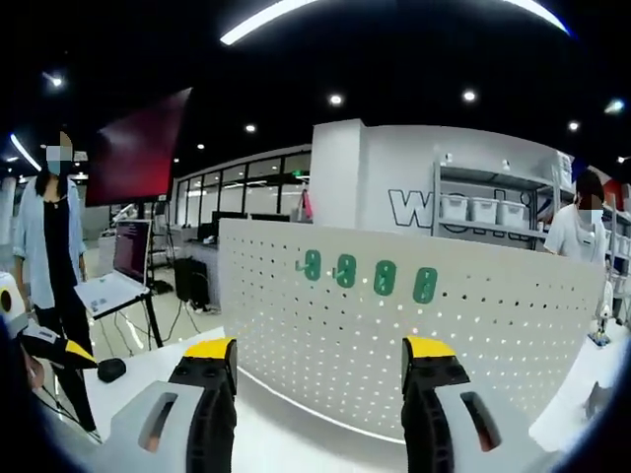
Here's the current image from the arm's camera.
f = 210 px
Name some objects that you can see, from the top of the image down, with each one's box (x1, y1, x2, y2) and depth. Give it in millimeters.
1. white storage bin: [441, 194, 468, 221]; 1702 mm
2. white storage bin: [469, 197, 499, 224]; 1527 mm
3. black computer monitor: [211, 211, 247, 238]; 2665 mm
4. white pegboard: [220, 220, 603, 441]; 295 mm
5. black computer monitor: [197, 223, 213, 241]; 2613 mm

